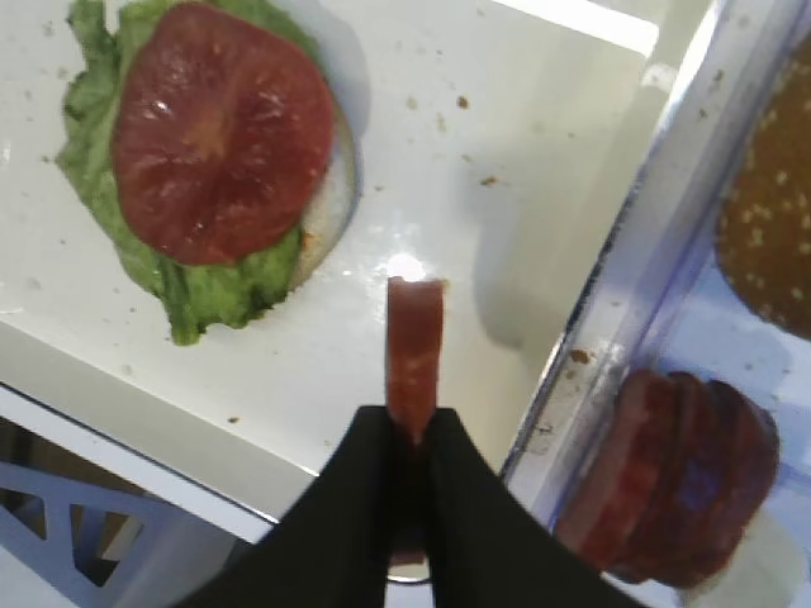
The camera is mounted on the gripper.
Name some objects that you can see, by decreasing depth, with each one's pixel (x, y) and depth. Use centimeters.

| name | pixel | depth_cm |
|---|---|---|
| green lettuce leaf | [197, 298] | 22.7 |
| clear plastic container | [658, 298] | 20.6 |
| white tray | [502, 145] | 20.3 |
| brown burger bun | [763, 240] | 13.8 |

